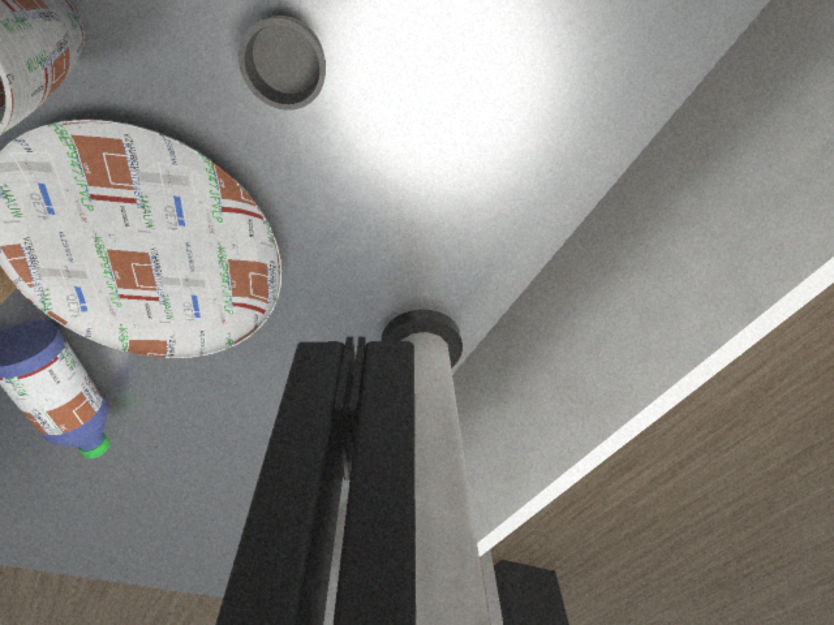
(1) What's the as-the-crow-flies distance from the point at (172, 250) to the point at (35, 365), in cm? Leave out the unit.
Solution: 17.4
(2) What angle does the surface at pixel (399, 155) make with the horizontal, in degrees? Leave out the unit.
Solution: 0
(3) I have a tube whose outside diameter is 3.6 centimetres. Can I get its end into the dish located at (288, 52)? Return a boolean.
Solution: true
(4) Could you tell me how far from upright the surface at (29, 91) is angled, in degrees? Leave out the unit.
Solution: 2
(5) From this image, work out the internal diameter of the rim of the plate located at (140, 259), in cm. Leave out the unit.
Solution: 24.8
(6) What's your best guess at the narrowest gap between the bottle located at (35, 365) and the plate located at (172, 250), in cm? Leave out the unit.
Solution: 1.1
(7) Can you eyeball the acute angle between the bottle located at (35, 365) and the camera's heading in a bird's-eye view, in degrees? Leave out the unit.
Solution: 2
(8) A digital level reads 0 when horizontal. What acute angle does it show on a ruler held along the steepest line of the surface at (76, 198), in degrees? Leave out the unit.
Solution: 0
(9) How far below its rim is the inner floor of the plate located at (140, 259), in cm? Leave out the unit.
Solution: 1.6
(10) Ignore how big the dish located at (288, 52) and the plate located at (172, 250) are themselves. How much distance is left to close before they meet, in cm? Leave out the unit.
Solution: 6.9
